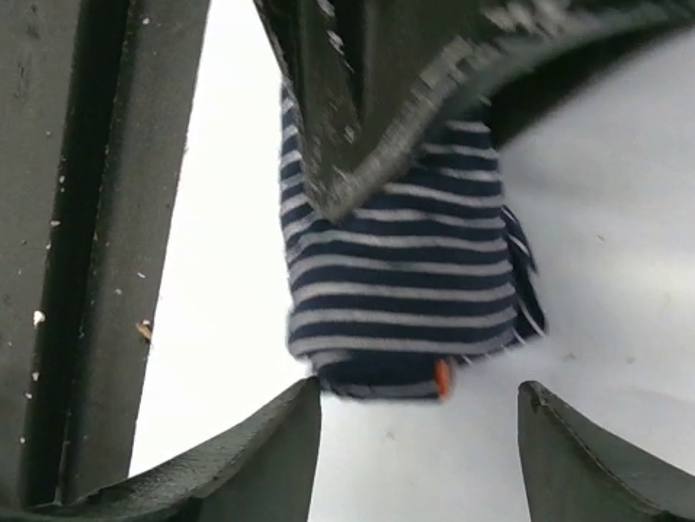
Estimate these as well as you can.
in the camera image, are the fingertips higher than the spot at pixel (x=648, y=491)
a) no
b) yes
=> b)
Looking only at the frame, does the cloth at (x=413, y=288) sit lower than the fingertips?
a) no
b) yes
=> a)
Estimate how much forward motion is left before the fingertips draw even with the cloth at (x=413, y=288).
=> 0.5 inches
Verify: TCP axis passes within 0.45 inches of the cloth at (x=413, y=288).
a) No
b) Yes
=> a)
